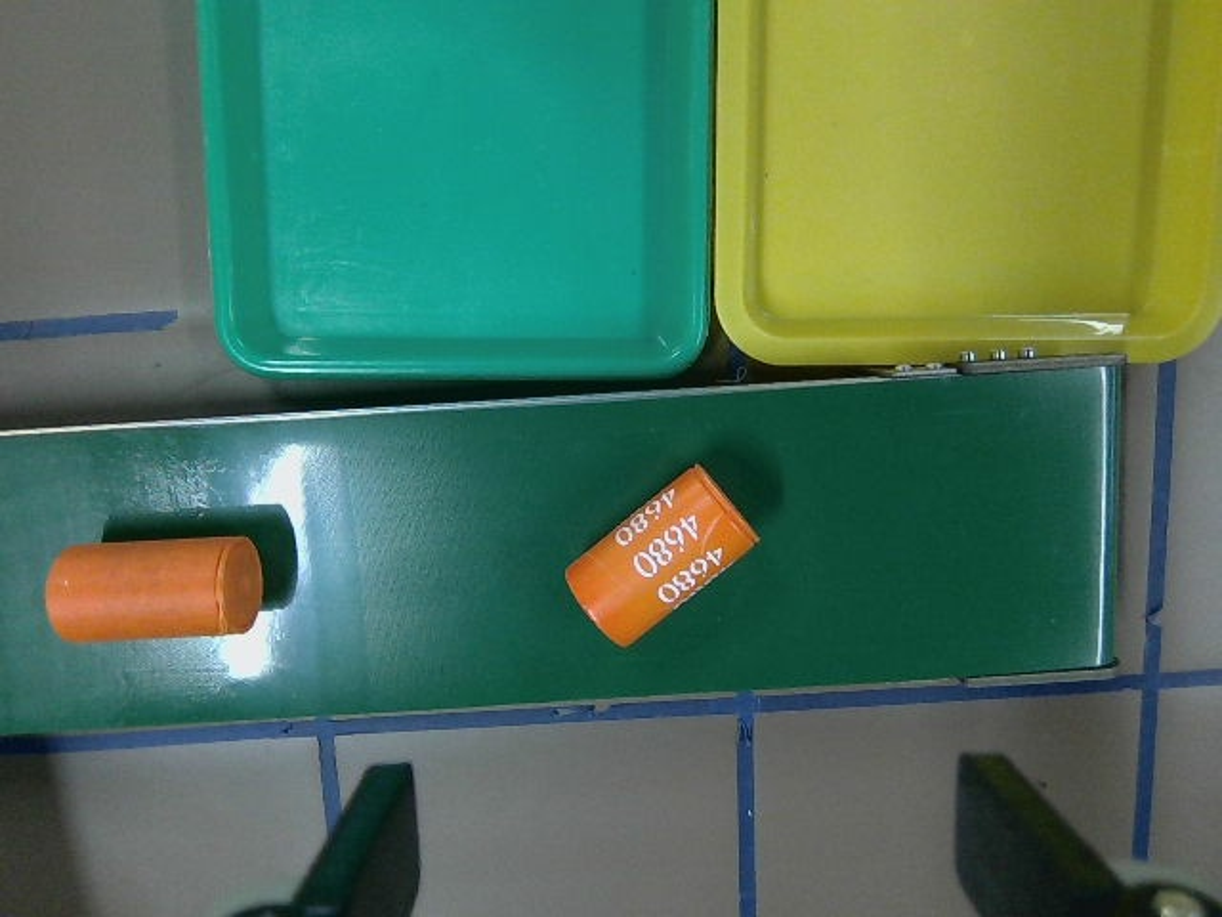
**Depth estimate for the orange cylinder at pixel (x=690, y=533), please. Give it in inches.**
15.7 inches

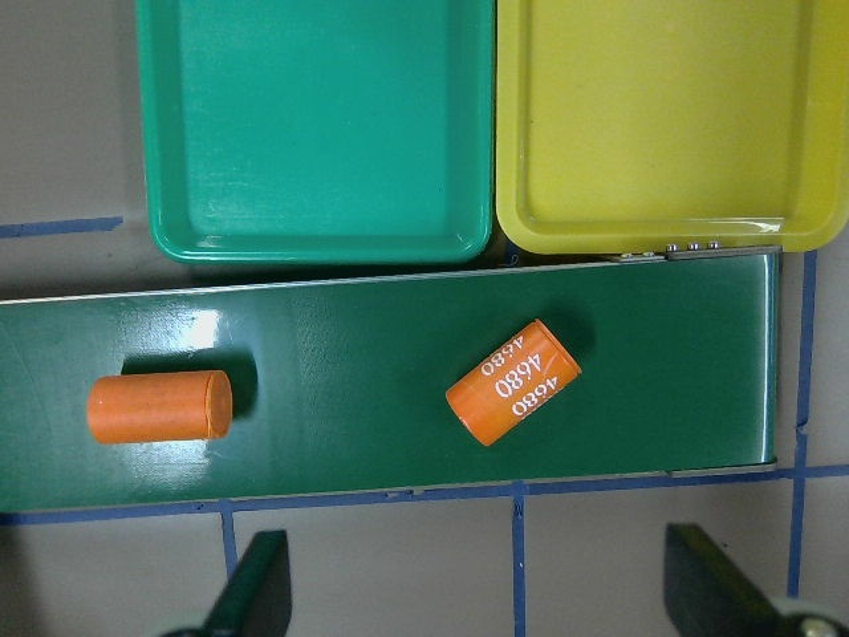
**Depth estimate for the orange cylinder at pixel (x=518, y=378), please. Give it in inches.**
15.7 inches

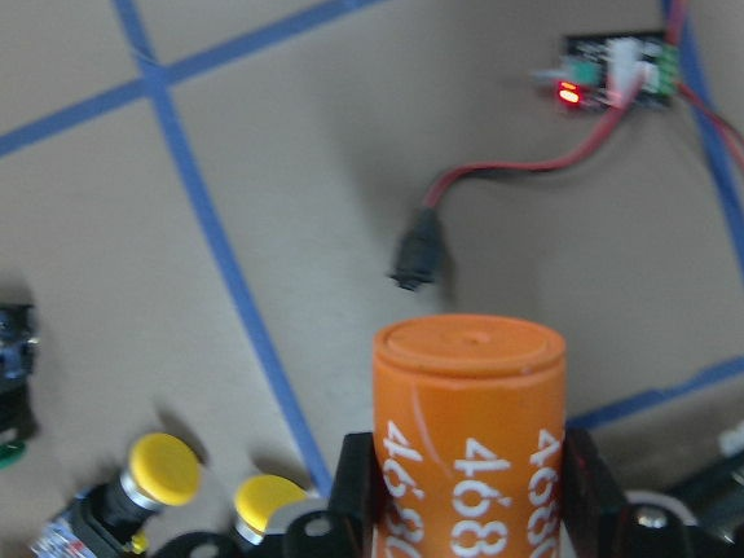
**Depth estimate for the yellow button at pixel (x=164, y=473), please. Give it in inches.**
11.3 inches

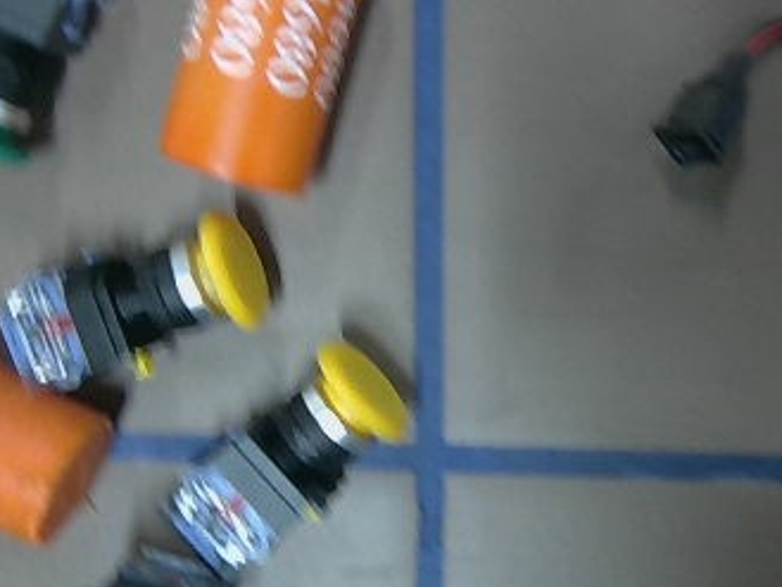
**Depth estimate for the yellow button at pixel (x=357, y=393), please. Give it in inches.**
13.5 inches

